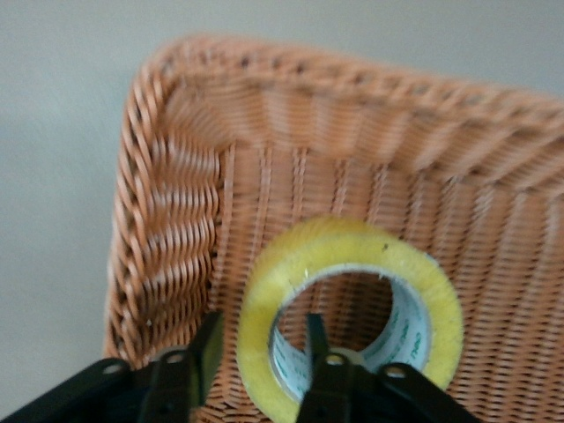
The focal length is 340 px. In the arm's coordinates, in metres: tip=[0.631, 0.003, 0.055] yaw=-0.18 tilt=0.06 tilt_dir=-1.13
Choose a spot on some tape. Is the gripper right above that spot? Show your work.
Tape: at (352, 256)
Where the gripper would land: (263, 344)
Offset right in the picture ≈ 0.043 m
Offset up in the picture ≈ 0.042 m
Picture right, in the arm's axes = (cos(yaw), sin(yaw)) = (cos(-0.18), sin(-0.18)) = (0.984, -0.179)
Picture up, in the arm's axes = (-sin(yaw), cos(yaw)) = (0.179, 0.984)
Move = offset right × picture right + offset up × picture up = 0.043 × (0.984, -0.179) + 0.042 × (0.179, 0.984) = (0.050, 0.034) m
Target = tip + move = (0.631, 0.003) + (0.050, 0.034) = (0.681, 0.037) m
Length of the move = √(0.050² + 0.034²) = 0.060 m
Lined up (within 0.02 m)? 0.060 ≥ 0.02, so no
